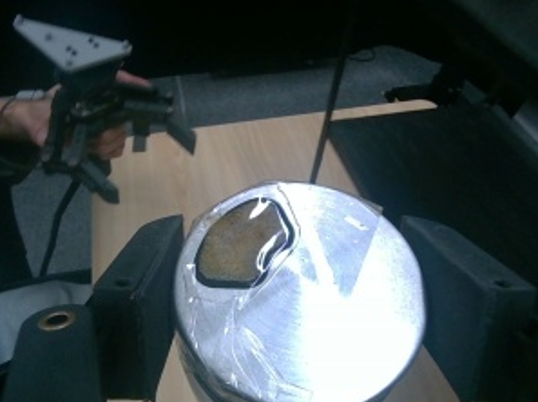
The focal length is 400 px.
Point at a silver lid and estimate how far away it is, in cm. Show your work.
Pixel: (297, 285)
Edge pixels: (177, 312), (421, 298)
Span in pixels = √((421 − 177)² + (312 − 298)²) = 244 px
Real span ≈ 5.1 cm
Depth = focal length × real span / span in pixels = 400 × 5.1 / 244 = 8.4 cm
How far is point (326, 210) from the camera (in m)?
0.09
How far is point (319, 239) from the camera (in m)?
0.09
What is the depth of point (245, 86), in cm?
172.5
